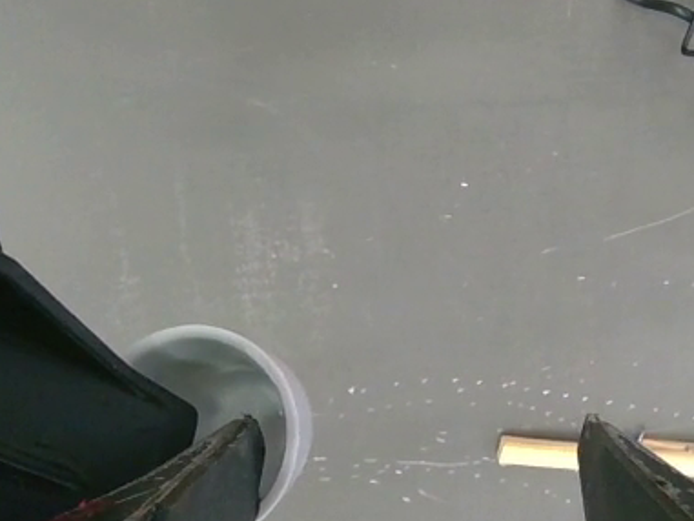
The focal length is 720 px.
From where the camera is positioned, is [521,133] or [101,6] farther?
[521,133]

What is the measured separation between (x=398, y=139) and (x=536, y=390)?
5.89 inches

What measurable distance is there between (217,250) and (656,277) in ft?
0.699

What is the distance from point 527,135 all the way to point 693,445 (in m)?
0.211

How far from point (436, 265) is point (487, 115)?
0.229 feet

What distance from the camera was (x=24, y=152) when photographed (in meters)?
0.292

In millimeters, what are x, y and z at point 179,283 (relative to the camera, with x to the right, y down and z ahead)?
(-71, 10, 317)

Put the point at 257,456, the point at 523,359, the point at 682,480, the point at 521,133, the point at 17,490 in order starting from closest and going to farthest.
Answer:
the point at 682,480
the point at 17,490
the point at 257,456
the point at 521,133
the point at 523,359

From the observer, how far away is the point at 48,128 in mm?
291

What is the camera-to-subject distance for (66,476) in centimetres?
12.7

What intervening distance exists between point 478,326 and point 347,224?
0.271ft

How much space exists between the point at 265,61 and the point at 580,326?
194mm

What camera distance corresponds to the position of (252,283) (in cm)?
32.2

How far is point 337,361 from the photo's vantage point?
1.114ft

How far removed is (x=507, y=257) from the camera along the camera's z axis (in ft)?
1.090

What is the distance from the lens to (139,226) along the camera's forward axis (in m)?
0.307

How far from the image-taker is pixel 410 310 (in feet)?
1.100

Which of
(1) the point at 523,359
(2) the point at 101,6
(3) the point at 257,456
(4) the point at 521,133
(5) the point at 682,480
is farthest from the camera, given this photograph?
(1) the point at 523,359

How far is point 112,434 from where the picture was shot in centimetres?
13.9

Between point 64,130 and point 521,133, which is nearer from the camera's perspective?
point 64,130

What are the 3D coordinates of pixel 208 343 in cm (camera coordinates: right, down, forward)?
(-2.8, 1.7, 14.9)

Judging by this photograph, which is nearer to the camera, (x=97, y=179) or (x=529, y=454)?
(x=97, y=179)

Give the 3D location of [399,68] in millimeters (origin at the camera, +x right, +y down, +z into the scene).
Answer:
(22, -77, 299)
